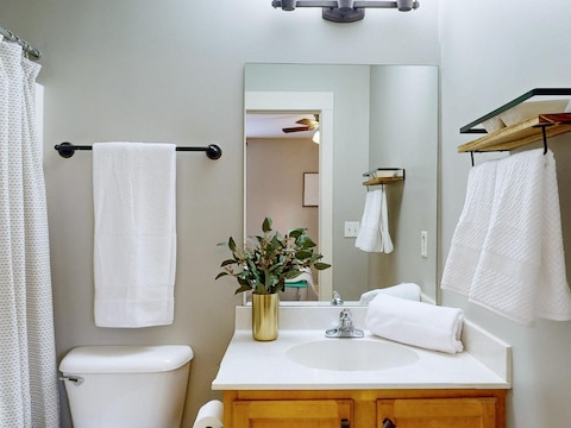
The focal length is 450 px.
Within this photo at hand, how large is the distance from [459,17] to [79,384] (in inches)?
74.8

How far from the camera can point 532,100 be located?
1.07 metres

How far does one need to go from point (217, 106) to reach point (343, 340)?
1030 mm

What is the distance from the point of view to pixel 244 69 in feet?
5.87

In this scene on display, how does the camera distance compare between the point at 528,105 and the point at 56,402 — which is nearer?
the point at 528,105

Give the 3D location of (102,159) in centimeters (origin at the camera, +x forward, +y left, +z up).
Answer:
(169, 69, 20)

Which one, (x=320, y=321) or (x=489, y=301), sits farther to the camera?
(x=320, y=321)

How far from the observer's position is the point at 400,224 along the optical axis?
181 cm

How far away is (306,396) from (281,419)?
0.10 m

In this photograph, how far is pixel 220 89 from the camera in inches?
70.3

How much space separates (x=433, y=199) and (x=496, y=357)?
0.66m

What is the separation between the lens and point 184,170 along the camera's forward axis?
5.84 feet

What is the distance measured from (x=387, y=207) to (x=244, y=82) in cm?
76

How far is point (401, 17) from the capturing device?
1.82m

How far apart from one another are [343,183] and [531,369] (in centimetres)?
92

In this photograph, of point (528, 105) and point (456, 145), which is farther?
point (456, 145)

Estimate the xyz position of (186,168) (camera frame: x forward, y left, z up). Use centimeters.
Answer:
(178, 39, 18)

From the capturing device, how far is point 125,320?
166 centimetres

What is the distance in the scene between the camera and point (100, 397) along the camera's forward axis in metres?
1.60

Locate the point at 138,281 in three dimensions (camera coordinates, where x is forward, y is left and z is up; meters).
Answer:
(1.67, 0.55, -0.25)

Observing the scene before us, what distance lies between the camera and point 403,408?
50.3 inches
